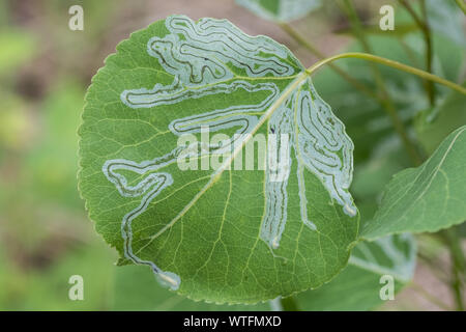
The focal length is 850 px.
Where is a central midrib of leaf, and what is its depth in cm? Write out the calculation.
Location: (237, 149)
Edges: (138, 251), (303, 71)
Size in the image = sqrt((303 - 138)^2 + (251 - 71)^2) = 244 px
Actual size: about 4.4 cm
Distance = focal length * actual size / size in the image = 850 * 4.4 / 244 = 15.3 cm
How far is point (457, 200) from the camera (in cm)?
13.8
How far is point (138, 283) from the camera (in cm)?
19.7
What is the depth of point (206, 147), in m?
0.15
